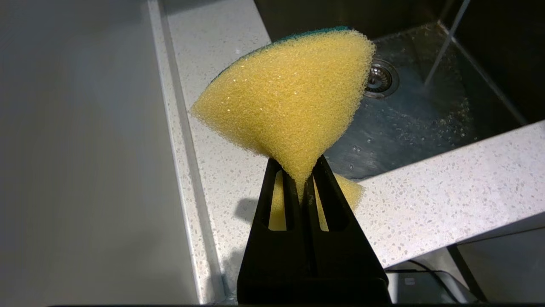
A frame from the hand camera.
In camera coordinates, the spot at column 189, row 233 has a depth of 0.282 m.
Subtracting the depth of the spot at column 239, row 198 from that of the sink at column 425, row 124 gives 0.233 m.
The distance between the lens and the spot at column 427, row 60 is 0.625 m.
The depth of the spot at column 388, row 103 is 0.589 m.
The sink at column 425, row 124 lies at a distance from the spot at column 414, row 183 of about 0.300 m.
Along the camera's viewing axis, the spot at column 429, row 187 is 0.325 m out.
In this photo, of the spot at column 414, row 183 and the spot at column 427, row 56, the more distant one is the spot at column 427, row 56.
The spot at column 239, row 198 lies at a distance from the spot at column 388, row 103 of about 0.418 m.
